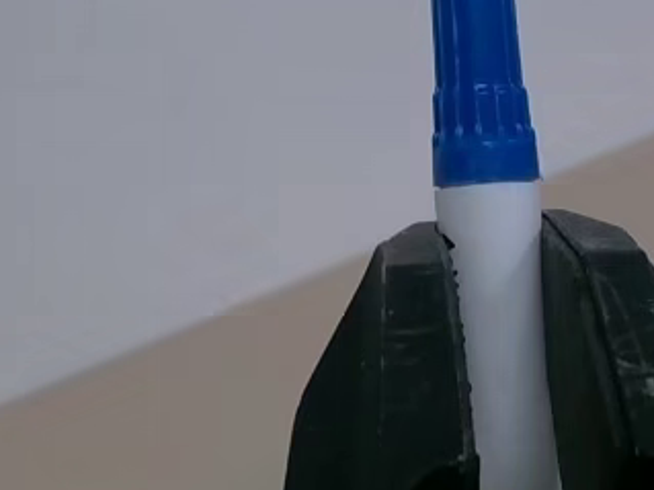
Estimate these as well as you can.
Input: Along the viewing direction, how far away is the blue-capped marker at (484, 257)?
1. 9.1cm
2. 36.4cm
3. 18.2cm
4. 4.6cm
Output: 1
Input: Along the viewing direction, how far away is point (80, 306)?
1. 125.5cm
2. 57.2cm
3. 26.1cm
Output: 2
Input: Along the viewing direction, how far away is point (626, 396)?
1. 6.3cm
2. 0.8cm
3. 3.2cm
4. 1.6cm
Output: 1
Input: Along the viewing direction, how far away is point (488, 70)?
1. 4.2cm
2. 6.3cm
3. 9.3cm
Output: 3
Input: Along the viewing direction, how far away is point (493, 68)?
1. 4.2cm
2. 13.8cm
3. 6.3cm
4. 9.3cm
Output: 4
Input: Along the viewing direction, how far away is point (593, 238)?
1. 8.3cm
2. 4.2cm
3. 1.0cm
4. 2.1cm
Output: 1
